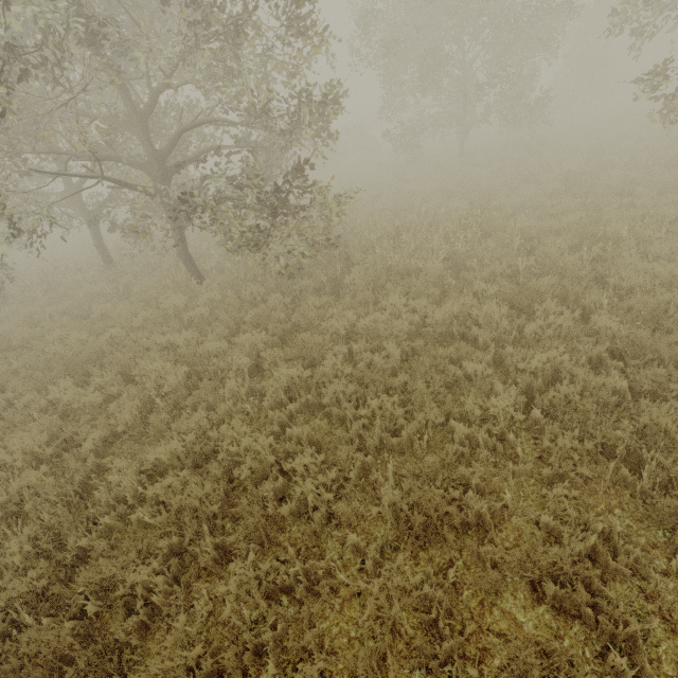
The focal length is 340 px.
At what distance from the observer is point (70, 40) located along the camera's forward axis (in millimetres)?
5656

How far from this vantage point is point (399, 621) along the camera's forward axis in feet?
9.15

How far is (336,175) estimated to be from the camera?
2361 cm

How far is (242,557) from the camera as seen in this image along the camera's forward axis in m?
3.55

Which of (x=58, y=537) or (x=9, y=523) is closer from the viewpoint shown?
(x=58, y=537)

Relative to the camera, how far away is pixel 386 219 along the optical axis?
37.8ft

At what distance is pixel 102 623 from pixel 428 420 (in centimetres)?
409

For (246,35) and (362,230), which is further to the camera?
(362,230)

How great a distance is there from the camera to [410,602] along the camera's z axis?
2938mm

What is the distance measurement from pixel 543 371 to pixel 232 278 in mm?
8174

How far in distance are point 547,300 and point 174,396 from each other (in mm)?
6606

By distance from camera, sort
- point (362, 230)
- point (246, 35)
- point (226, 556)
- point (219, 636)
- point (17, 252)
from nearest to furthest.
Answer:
point (219, 636) → point (226, 556) → point (246, 35) → point (362, 230) → point (17, 252)

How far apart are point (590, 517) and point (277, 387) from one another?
4.12 m

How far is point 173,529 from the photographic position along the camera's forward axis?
12.4ft

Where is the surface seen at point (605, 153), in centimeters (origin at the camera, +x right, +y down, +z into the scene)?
(989, -690, 1259)

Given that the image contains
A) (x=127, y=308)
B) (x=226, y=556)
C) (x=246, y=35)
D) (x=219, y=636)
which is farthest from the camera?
(x=127, y=308)

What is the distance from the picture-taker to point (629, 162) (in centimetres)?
1170

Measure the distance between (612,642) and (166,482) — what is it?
447cm

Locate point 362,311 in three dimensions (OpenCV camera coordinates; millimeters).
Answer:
(508, -576, 7223)

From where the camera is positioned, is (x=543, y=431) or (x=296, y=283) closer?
(x=543, y=431)

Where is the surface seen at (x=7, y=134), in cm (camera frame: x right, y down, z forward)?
(-796, -493, 815)

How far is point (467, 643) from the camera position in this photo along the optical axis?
9.01 feet

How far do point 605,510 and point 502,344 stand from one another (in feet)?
9.41
